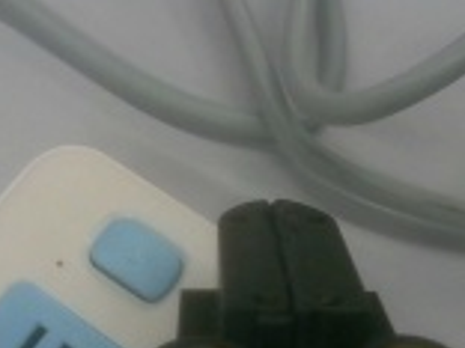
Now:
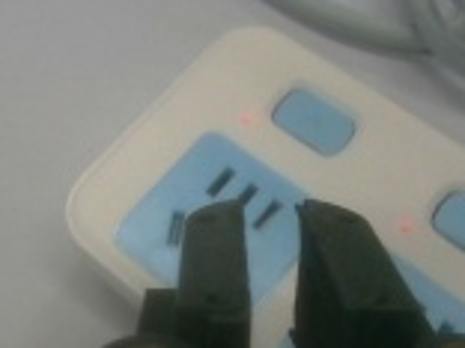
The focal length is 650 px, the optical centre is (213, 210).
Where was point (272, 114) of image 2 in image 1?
[90, 253]
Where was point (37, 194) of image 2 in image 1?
out of view
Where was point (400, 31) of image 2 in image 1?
[247, 121]
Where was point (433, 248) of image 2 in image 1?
out of view
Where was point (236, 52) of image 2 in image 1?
[51, 178]
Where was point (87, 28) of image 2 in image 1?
out of view
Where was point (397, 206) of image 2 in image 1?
out of view
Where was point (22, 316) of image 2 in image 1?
out of view
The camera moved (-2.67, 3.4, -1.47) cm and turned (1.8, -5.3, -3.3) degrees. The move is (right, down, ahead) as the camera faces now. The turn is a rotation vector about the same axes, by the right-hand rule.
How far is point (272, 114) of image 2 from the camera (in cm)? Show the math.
Match in image 1: (90, 253)
Lens distortion: small
With the camera's turn undone = (90, 253) rotated by (-1.8, 5.3, 3.3) degrees = (148, 267)
Shift in y = 267 − 114 = 153 px
Pixels from centre = 267 − 210 = 57 px
Depth = (focal length × move down − pixels from centre × move ahead) ÷ shift = (650 × 3.4 − 57 × (-1.47)) ÷ 153 = (2210 − (-83.79)) ÷ 153 = 2293.79 ÷ 153 = 15.0 cm
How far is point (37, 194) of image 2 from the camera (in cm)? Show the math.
Match in image 1: out of view, so can't triangulate
Estimated depth ≈ 17.4 cm
